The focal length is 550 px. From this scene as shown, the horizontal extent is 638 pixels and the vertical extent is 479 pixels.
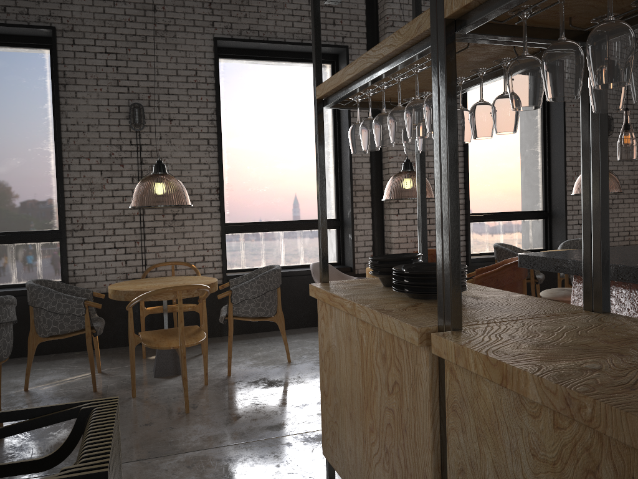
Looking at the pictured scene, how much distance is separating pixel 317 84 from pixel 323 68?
4.31 m

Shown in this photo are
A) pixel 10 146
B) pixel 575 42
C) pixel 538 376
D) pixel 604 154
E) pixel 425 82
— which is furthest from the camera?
pixel 10 146

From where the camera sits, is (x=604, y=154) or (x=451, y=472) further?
(x=604, y=154)

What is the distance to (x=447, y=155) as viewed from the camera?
1.65m

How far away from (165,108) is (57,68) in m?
1.12

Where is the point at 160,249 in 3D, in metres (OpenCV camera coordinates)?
(-1.74, 0.24, 6.06)

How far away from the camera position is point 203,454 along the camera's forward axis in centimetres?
325

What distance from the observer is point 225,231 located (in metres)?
6.53

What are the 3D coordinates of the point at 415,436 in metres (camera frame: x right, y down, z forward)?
(0.32, 0.70, 1.85)

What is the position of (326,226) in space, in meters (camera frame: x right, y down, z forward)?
(0.04, -0.01, 2.83)

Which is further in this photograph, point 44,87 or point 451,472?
point 44,87

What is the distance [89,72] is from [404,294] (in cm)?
479

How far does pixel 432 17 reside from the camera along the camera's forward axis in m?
1.70

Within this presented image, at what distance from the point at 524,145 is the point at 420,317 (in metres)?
6.70

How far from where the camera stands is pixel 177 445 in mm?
3379

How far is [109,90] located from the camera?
19.2 feet

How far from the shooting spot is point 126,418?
3860 mm

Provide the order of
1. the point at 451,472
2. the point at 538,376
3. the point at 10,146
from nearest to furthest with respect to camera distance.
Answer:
the point at 538,376 → the point at 451,472 → the point at 10,146

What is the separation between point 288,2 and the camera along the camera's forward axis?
6442 mm

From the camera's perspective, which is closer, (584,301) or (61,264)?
(584,301)

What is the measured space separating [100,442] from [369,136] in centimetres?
160

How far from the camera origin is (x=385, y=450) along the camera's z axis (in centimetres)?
209

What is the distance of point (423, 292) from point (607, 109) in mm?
935
